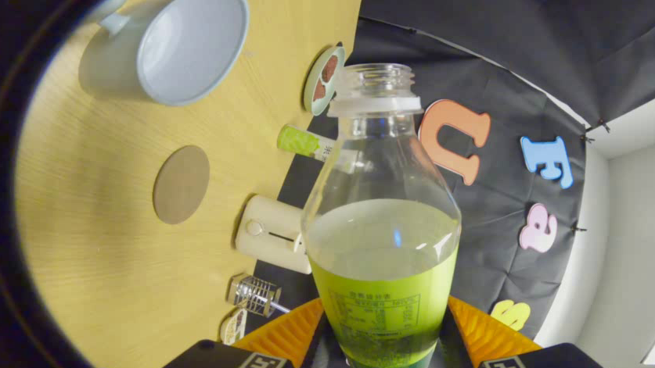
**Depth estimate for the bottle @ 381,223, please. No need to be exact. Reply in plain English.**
I'd say 77 mm.

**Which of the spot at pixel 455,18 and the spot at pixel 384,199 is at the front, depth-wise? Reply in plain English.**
Closer: the spot at pixel 384,199

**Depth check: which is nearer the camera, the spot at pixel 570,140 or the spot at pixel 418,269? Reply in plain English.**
Should be the spot at pixel 418,269.

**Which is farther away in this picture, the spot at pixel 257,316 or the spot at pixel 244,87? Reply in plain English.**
It's the spot at pixel 257,316.

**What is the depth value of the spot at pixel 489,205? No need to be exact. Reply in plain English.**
It's 788 mm away.

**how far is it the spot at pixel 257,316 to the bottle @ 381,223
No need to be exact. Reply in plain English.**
I'd say 823 mm.

